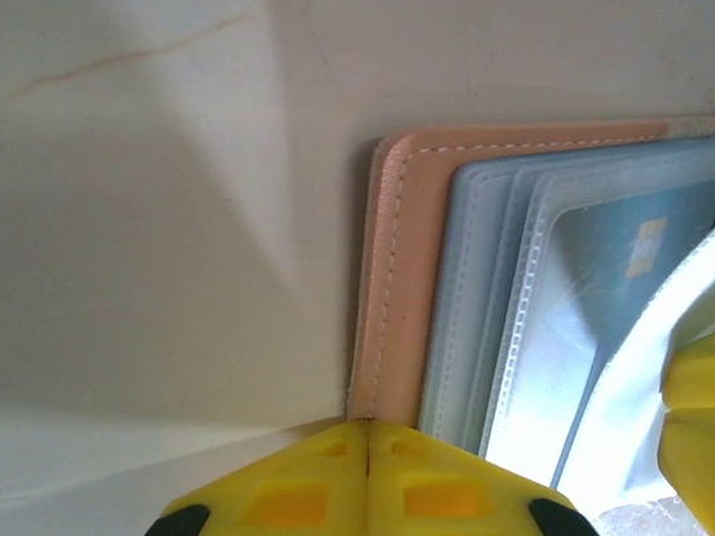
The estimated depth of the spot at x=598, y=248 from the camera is 0.09 m.
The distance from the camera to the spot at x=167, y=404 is 0.08 m.
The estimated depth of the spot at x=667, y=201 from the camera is 0.09 m.
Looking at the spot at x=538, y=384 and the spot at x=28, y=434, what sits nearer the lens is the spot at x=28, y=434.
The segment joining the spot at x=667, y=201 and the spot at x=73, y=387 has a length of 0.10 m.
